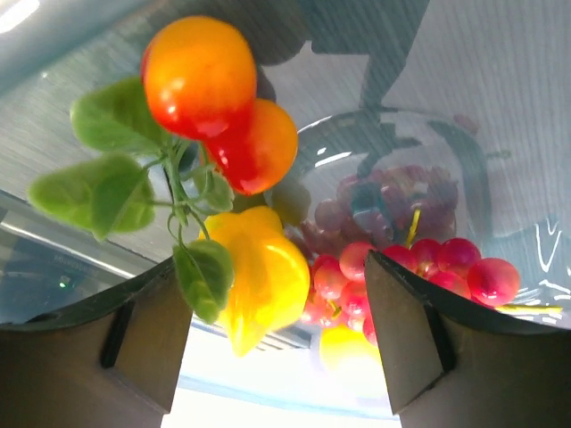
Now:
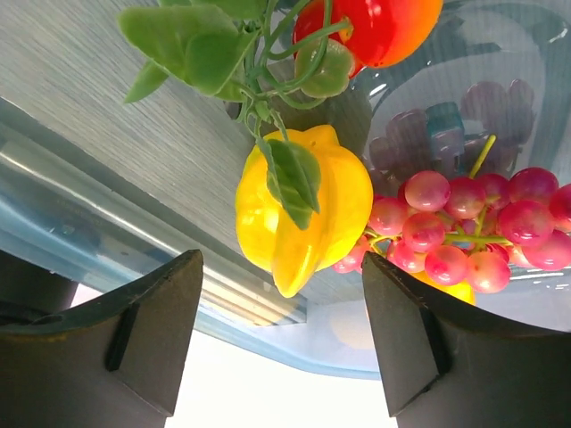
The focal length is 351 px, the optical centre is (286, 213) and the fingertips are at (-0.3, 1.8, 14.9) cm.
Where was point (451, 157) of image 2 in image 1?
[380, 229]
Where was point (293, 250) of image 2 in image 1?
[230, 322]
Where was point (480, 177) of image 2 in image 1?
[415, 243]
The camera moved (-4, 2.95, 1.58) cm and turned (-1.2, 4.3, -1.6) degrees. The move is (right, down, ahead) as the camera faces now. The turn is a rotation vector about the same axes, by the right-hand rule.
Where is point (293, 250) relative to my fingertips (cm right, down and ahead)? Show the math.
Match in image 1: (230, 322)
Lens distortion: small
With the camera's turn undone = (230, 322) rotated by (1.2, -4.3, 1.6) degrees = (200, 314)
Disparity in x = 200 - 293 = -93 px
Pixels from centre = 200 - 286 = -86 px
Depth = (focal length × move right - pixels from centre × move ahead) / disparity = (351 × (-4) - (-86) × 1.58) / (-93) = (-1404 - (-135.88)) / (-93) = -1268.12 / (-93) = 13.6 cm
Right of the camera = (x - centre x) × depth / focal length = (293 - 286) × 13.6 / 351 = 0.3 cm
Down from the camera = (y - centre y) × depth / focal length = (250 - 213) × 13.6 / 351 = 1.4 cm
From the fingertips = (right, down, depth) - fingertips = (0.3, 1.4, 13.6) - (-0.3, 1.8, 14.9) = (0.6, -0.4, -1.3) cm
If I closed now, would that point be between the fingertips? maybe
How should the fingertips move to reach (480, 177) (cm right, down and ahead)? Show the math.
Match in image 1: (415, 243)
Lens distortion: small
With the camera's turn undone = (415, 243) rotated by (1.2, -4.3, 1.6) degrees = (385, 238)
Disparity in x = 385 - 480 = -95 px
Pixels from centre = 385 - 286 = 99 px
Depth = (focal length × move right - pixels from centre × move ahead) / disparity = (351 × (-4) - 99 × 1.58) / (-95) = (-1404 - 156.42) / (-95) = -1560.42 / (-95) = 16.4 cm
Right of the camera = (x - centre x) × depth / focal length = (480 - 286) × 16.4 / 351 = 9.1 cm
Down from the camera = (y - centre y) × depth / focal length = (177 - 213) × 16.4 / 351 = -1.7 cm
From the fingertips = (right, down, depth) - fingertips = (9.1, -1.7, 16.4) - (-0.3, 1.8, 14.9) = (9.4, -3.5, 1.5) cm
If I closed now, would that point be between the fingertips? no
